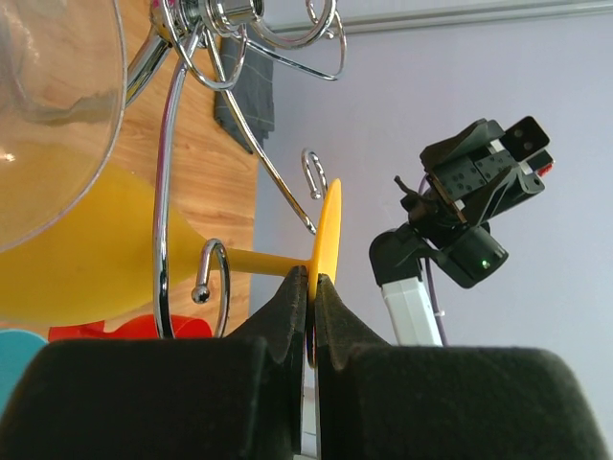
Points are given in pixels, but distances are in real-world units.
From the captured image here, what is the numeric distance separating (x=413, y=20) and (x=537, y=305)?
0.651 meters

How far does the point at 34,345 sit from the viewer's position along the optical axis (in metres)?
0.242

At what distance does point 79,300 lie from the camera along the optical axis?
0.134 metres

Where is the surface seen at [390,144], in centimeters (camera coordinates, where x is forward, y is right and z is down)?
(83.9, 17.5, -20.0)

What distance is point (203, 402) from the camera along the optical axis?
0.031m

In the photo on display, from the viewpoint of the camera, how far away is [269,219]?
0.908 meters

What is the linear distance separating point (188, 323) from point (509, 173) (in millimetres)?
347

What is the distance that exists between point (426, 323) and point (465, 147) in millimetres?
230

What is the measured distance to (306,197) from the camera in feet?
2.955

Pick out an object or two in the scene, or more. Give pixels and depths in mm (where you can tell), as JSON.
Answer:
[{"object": "stem", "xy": [259, 261], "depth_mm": 153}, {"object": "silver wine glass rack", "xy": [220, 73]}]

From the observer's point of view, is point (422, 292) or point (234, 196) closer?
point (422, 292)

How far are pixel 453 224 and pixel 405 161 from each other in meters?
0.410

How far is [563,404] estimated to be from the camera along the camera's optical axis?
31mm

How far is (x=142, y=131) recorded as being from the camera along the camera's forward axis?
530 mm

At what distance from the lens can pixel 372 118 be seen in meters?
0.853

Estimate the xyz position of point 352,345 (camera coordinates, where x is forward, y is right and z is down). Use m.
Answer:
(0.079, 0.009, 0.024)

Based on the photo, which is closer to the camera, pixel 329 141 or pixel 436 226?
pixel 436 226

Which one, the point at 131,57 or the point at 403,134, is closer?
the point at 131,57
